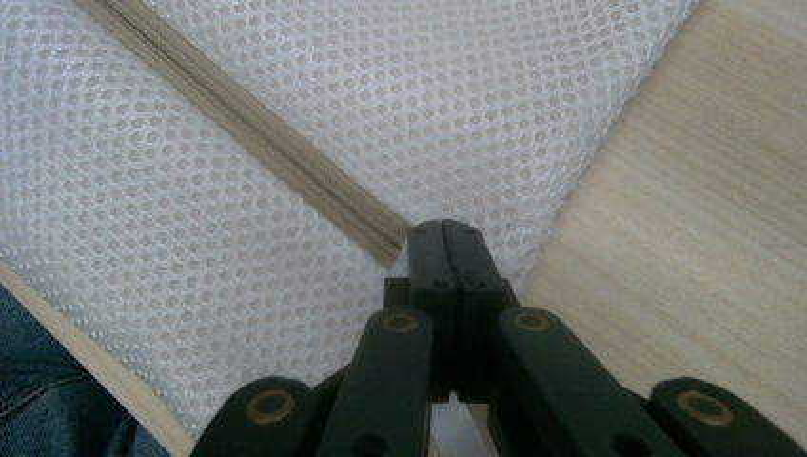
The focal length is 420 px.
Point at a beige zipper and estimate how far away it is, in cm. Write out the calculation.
Pixel: (273, 141)
Edges: (232, 134), (257, 103)
Size in pixels = sqrt((257 - 232)^2 + (134 - 103)^2) = 40 px
Real size: about 1.2 cm
Distance = focal length * real size / size in pixels = 420 * 1.2 / 40 = 12.6 cm
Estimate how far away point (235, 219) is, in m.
0.101
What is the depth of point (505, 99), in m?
0.115
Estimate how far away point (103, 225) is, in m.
0.122
